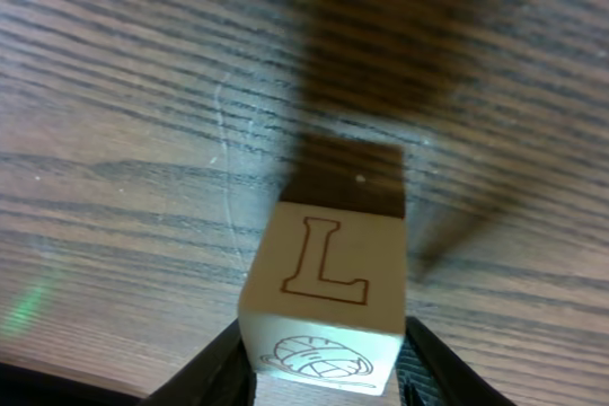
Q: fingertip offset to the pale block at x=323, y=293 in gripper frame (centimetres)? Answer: Left by 0.0 cm, up by 2.5 cm, back by 1.4 cm
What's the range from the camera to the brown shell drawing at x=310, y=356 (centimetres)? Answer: 7.6 cm
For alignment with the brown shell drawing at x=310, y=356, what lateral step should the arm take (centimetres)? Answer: Left by 0.3 cm
